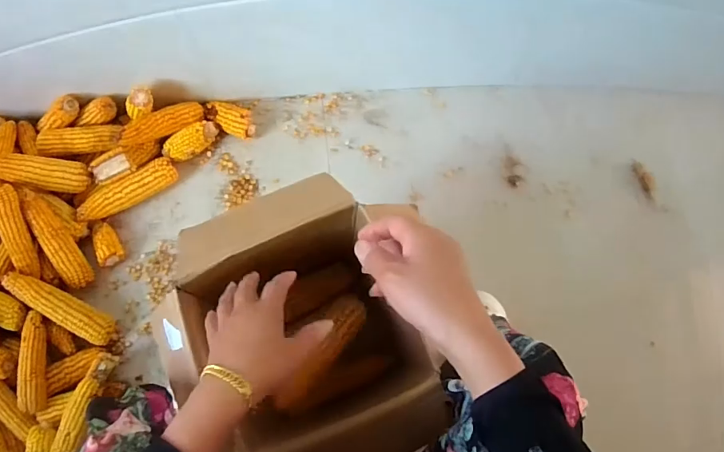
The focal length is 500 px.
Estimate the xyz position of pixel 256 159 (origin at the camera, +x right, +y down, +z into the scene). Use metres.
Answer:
(-0.193, -0.124, 0.897)

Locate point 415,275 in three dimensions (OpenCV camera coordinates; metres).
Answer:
(0.038, 0.035, 0.348)

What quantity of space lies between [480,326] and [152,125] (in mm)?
700

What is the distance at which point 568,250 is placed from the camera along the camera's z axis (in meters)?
0.87

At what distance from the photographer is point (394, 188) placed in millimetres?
909

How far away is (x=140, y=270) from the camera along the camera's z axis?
32.35 inches

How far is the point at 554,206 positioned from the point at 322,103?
0.48 m

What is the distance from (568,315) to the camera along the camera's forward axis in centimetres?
86.1

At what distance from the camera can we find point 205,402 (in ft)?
1.09

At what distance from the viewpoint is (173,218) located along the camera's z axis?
843 mm

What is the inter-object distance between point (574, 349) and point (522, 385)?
23.34 inches

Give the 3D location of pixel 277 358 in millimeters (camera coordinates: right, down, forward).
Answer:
(-68, 108, 388)

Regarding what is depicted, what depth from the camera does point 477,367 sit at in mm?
324

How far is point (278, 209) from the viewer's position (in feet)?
1.83

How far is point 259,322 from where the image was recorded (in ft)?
1.30
